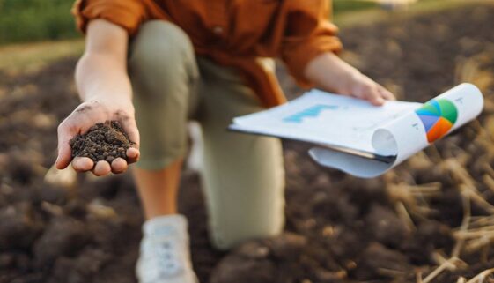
How far is the clump of dark soil seen at x=102, y=143 from where the picture was taken? Measure in feet. Answer in a sentence.
The clump of dark soil seen at x=102, y=143 lies at roughly 3.6 feet from the camera.
Is the camera closer to the white paper sheet seen at x=365, y=126 than to the surface at x=480, y=190?
Yes
For this image, determine the depth of the light green pants seen at x=215, y=108. Measure in feet. Answer in a sentence.
The light green pants seen at x=215, y=108 appears at a camera distance of 5.2 feet.
Quick one: depth of the white sneaker seen at x=165, y=251? Measure in feet. Answer in a sentence.
The white sneaker seen at x=165, y=251 sits 4.8 feet from the camera.
What distance separates the surface at x=89, y=18 from the camera? Measure in feet. Answer in a sentence.
The surface at x=89, y=18 sits 4.5 feet from the camera.
Between the clump of dark soil seen at x=102, y=143 and the white paper sheet seen at x=365, y=126, how far is it? Measure in feet. Answer in a sentence.
The distance separating the white paper sheet seen at x=365, y=126 and the clump of dark soil seen at x=102, y=143 is roughly 1.2 feet.
